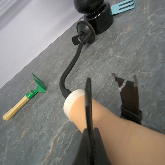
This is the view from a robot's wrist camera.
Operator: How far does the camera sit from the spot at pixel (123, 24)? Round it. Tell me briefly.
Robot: 10 inches from the camera.
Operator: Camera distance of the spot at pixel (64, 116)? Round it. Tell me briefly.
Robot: It's roughly 8 inches from the lens.
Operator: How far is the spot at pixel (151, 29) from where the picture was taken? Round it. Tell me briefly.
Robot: Roughly 8 inches from the viewpoint.
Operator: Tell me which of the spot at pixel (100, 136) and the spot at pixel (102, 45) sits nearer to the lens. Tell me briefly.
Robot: The spot at pixel (100, 136), by the look of it.
